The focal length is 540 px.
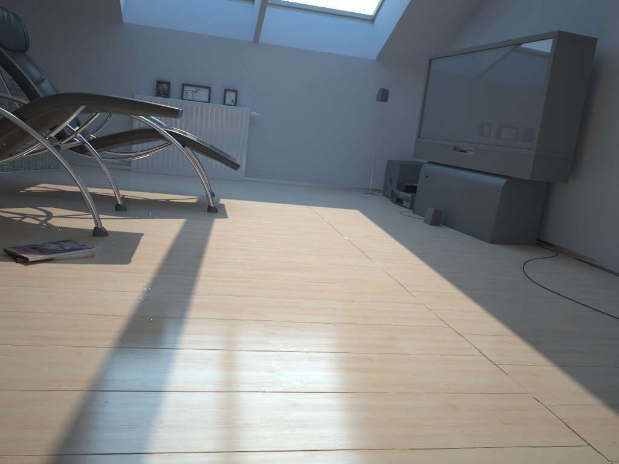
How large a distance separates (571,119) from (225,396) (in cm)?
317

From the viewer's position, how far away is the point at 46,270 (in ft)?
6.96

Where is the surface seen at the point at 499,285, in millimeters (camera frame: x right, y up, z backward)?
(956, -270, -2704)

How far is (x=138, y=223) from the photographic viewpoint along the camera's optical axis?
316 cm

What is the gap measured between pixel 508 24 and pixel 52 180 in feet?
13.5

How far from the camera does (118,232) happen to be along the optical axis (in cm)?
288

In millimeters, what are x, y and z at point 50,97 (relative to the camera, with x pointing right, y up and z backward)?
(-1273, 661, -2635)

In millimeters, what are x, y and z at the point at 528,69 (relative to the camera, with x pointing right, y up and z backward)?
(1489, 1106, -3654)

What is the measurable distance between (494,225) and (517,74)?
1.07m

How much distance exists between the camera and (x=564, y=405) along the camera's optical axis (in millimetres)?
1479

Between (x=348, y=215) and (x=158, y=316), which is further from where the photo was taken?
(x=348, y=215)

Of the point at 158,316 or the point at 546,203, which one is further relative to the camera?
the point at 546,203

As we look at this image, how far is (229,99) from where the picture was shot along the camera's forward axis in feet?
19.0

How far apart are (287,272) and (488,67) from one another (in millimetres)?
2594

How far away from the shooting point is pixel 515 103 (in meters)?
3.76

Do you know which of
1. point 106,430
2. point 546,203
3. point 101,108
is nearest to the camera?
point 106,430

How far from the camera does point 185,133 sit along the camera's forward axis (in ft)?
14.1

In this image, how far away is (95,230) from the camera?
9.04ft

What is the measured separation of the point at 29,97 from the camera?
138 inches

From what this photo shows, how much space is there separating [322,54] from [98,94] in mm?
3680

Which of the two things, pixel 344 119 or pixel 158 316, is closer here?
pixel 158 316

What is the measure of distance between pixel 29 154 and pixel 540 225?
141 inches

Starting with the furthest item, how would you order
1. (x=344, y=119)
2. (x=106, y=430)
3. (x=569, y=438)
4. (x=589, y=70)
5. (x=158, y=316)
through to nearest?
(x=344, y=119), (x=589, y=70), (x=158, y=316), (x=569, y=438), (x=106, y=430)
